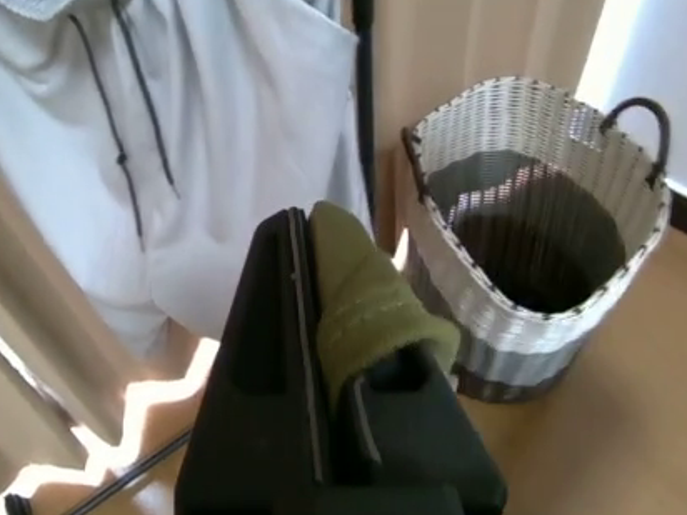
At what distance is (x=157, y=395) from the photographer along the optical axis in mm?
1103

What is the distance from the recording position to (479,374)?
0.99 metres

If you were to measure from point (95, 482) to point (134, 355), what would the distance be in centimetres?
27.5

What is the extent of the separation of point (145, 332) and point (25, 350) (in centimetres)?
18.0

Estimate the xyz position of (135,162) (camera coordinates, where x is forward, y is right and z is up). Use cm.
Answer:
(49.6, -19.9, 9.1)

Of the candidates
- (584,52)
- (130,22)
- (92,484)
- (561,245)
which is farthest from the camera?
(584,52)

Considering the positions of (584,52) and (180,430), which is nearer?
(180,430)

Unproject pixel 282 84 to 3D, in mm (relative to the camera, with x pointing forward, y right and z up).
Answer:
(370, -43, 119)

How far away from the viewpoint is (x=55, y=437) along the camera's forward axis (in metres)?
0.93

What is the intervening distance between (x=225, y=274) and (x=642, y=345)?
984 millimetres

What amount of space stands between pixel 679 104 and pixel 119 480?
141.6 cm

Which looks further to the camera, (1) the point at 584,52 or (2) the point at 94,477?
(1) the point at 584,52

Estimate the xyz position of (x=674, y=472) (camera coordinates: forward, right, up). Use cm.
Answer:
(104.6, 57.0, -37.6)

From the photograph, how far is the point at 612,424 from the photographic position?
1.09 meters

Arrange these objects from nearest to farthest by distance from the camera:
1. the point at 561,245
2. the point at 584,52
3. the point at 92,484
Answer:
the point at 92,484 → the point at 561,245 → the point at 584,52

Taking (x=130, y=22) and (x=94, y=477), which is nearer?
(x=130, y=22)

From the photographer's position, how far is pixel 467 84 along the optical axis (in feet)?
3.66

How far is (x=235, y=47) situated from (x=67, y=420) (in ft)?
2.73

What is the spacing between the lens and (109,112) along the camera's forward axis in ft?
1.50

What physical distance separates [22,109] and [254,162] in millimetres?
298

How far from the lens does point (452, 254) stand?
840 mm

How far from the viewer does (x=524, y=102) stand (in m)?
1.11

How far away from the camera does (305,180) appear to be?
1.412 feet
